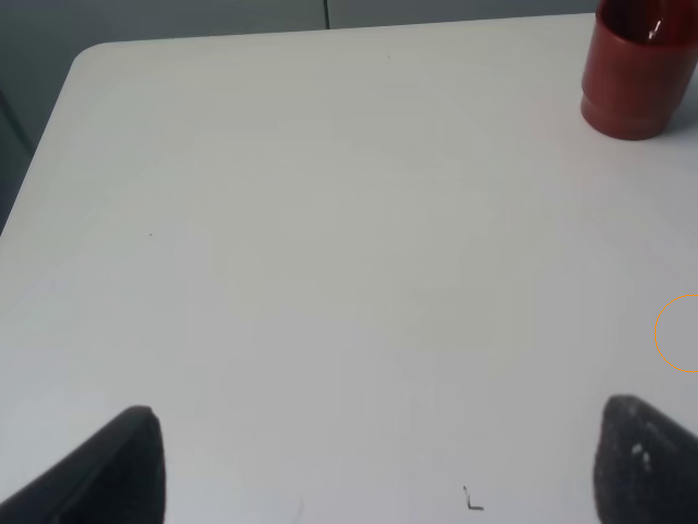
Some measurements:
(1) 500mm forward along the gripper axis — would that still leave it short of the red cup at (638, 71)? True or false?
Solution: False
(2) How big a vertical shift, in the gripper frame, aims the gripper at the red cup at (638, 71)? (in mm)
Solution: 48 up
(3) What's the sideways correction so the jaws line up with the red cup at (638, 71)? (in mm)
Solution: 238 to the right
